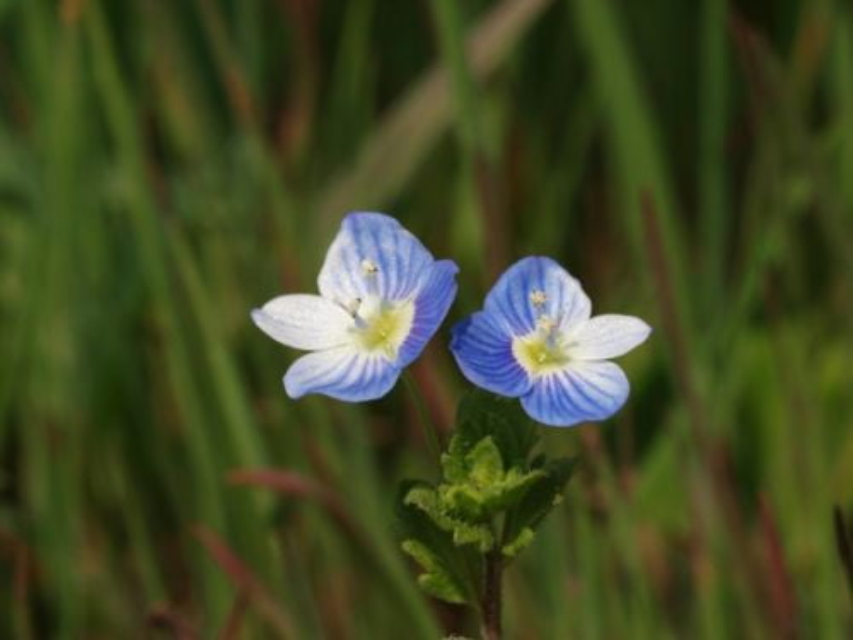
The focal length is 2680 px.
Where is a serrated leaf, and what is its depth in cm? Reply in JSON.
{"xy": [437, 550], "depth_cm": 14.5}
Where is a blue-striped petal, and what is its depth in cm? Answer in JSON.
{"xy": [577, 395], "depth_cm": 13.8}
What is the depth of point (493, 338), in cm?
14.0
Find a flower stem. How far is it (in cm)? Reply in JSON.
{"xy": [423, 417], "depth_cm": 14.2}
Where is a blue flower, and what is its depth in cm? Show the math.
Location: (362, 311)
Edge pixels: (287, 393), (422, 244)
Size in pixels = sqrt((422 - 287)^2 + (393 - 244)^2) = 201 px
True size ≈ 1.1 cm
Distance = focal length * true size / size in pixels = 2680 * 1.1 / 201 = 14.7 cm
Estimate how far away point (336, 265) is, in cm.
15.0
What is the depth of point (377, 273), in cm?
14.8
